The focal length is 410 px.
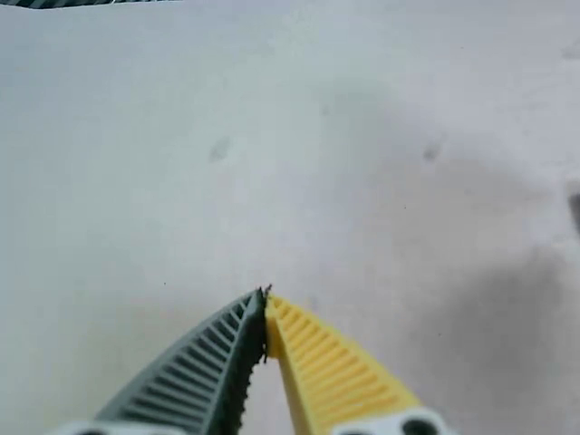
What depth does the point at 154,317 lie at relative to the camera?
8.92 inches

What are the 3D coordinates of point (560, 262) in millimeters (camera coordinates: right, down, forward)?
(138, 22, 209)

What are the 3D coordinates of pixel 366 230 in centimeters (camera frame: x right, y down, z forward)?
(4.4, 0.7, 23.7)

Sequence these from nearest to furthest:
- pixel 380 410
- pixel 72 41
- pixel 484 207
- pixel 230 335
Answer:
pixel 380 410 → pixel 230 335 → pixel 484 207 → pixel 72 41

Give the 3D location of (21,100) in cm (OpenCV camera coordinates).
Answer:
(-23.7, -10.5, 36.0)

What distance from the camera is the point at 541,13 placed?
320 mm

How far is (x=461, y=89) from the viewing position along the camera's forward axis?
0.288m

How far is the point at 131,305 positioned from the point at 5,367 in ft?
0.241

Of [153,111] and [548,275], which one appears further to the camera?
[153,111]

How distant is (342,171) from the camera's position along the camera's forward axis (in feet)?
0.866

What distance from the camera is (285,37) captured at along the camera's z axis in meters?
0.355

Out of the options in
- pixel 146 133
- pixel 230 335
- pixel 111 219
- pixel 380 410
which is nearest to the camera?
pixel 380 410

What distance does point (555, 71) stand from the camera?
0.283 m

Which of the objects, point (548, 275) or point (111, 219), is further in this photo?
point (111, 219)

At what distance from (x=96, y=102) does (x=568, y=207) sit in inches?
13.68

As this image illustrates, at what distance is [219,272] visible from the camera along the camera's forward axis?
0.774 ft

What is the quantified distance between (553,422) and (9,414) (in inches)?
10.15

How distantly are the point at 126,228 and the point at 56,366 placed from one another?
0.287ft

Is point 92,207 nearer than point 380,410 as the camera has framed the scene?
No

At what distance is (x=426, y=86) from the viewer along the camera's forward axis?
0.968 ft

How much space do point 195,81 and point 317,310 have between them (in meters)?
0.225

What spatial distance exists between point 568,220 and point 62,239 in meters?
0.302

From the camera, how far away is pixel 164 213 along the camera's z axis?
0.874 ft
